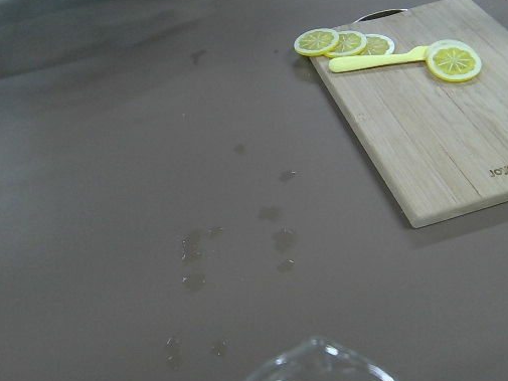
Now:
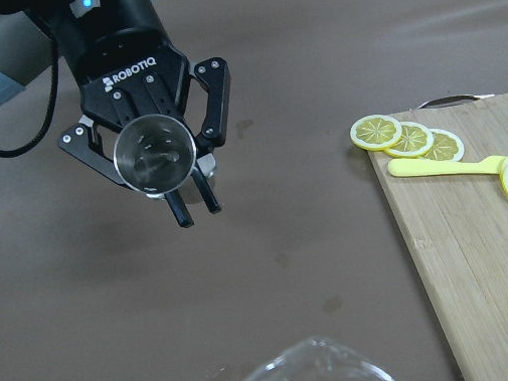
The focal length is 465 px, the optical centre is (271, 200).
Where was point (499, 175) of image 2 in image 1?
[425, 60]
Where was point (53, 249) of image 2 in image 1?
[27, 166]
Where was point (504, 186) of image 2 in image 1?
[430, 67]
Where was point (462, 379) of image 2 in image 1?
[402, 214]
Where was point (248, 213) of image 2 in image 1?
[206, 118]
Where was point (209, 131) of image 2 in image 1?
moved
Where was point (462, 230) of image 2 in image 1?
[395, 104]
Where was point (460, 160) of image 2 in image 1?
[391, 53]
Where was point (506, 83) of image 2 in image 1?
[431, 0]
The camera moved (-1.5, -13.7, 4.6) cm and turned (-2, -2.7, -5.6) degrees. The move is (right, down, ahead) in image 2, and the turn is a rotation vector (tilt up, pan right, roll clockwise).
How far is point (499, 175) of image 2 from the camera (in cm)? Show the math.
Same point in image 1: (425, 60)
Lens distortion: small
Without the rotation = (425, 60) rotated by (2, 2.7, 5.6) degrees = (466, 57)
Shift in y = 57 - 175 = -118 px
Pixels from centre = 57 - 200 = -143 px
Depth = (focal length * move down - pixels from centre * move ahead) / shift = (465 * (-13.7) - (-143) * 4.6) / (-118) = (-6370.5 - (-657.8)) / (-118) = -5712.7 / (-118) = 48.4 cm
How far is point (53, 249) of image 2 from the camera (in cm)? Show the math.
Same point in image 1: (27, 166)
Lens distortion: small
Without the rotation = (27, 166) rotated by (2, 2.7, 5.6) degrees = (58, 128)
Shift in y = 128 - 249 = -121 px
Pixels from centre = 128 - 200 = -72 px
Depth = (focal length * move down - pixels from centre * move ahead) / shift = (465 * (-13.7) - (-72) * 4.6) / (-121) = (-6370.5 - (-331.2)) / (-121) = -6039.3 / (-121) = 49.9 cm
